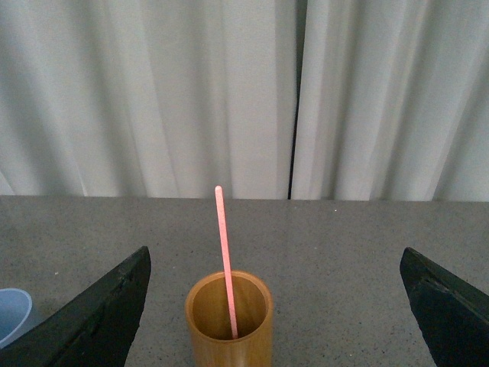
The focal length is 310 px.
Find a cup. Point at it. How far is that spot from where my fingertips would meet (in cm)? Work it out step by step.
Where the fingertips would meet: at (268, 255), depth ≈ 10.0 cm
Cup: at (216, 349), depth ≈ 25.0 cm
Forward = object depth - fingertip depth = 25.0 - 10.0 = 15.0 cm
Right of the fingertips ≈ -3.1 cm
Down from the fingertips ≈ 11.2 cm
Total distance = √(forward² + right² + down²) = √(15.0² + (-3.1)² + 11.2²) = 19.0 cm
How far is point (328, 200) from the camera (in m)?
0.662
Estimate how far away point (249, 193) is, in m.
0.676
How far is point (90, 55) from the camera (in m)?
0.553
